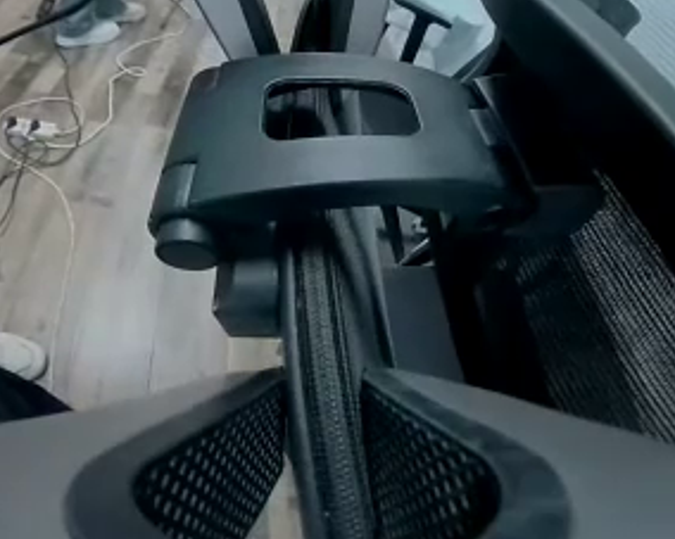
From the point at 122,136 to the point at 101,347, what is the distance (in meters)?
0.800

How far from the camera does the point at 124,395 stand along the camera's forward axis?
0.896 meters

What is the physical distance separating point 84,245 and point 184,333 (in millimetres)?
423

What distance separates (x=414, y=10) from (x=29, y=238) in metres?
1.450

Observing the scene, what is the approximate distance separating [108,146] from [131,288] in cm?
58.3

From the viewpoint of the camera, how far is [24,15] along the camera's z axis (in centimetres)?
117.9

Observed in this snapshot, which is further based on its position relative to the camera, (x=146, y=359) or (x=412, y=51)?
(x=412, y=51)

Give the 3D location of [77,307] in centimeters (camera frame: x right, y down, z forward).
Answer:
(-74.7, 13.3, 92.1)

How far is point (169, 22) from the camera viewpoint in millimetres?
1576

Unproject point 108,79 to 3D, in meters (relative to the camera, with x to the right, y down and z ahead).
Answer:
(-1.011, -0.795, 1.267)

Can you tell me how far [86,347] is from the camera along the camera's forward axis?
2.933ft

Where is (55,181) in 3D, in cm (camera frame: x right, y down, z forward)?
(-96.5, -26.7, 101.9)

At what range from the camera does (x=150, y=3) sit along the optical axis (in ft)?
5.185

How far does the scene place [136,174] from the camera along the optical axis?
116.3 centimetres

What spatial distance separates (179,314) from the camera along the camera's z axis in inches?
41.22

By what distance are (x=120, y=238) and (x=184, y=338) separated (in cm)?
38.6

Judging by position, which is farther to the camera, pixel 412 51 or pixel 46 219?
pixel 412 51

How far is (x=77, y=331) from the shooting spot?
0.899 metres

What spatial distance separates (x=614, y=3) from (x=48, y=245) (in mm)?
1879

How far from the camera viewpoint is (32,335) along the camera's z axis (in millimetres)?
836
